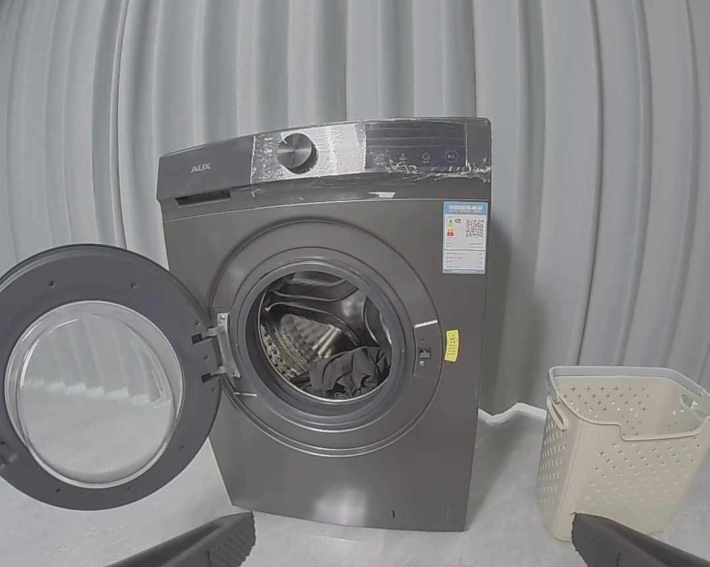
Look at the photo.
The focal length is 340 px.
the clothes at column 345, row 371 observed depth (cm): 74.4
camera range to the machine at column 353, row 182 (cm): 52.9
the basket at column 628, row 445 z distance from camera (cm): 46.4
depth reading for the point at column 477, row 54 (cm): 94.2
